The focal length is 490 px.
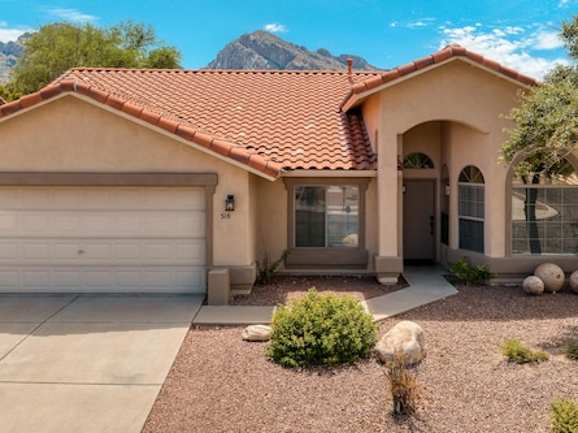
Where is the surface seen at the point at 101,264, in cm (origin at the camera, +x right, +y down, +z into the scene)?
(-404, 103, 1029)

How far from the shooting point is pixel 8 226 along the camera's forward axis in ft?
33.1

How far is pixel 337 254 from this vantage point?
12.3 m

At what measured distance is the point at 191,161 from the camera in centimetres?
1012

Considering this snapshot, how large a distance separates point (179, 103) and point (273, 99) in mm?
2892

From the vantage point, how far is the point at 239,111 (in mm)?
14075

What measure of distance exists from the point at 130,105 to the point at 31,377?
5.44 metres

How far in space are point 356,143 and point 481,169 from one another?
3019 mm

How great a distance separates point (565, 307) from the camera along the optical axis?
32.9ft

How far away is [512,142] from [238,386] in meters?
6.87

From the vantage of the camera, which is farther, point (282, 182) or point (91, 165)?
point (282, 182)

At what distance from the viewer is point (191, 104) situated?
14.3m

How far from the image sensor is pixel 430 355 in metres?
7.33

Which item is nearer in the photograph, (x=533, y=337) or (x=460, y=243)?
(x=533, y=337)

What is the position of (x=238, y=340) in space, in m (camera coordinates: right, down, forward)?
(-0.83, 2.00, 7.92)

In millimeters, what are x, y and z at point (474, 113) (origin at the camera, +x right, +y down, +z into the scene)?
(4217, -2350, 11340)

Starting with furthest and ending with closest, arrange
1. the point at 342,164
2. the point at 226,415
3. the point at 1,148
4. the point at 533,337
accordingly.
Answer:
1. the point at 342,164
2. the point at 1,148
3. the point at 533,337
4. the point at 226,415

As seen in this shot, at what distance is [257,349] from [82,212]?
5203 mm

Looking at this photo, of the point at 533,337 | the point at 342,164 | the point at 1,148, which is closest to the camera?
the point at 533,337

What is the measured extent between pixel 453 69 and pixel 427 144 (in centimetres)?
255

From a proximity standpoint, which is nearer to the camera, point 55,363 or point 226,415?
point 226,415

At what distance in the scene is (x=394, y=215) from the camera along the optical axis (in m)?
11.5

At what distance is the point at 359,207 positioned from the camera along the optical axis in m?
12.3
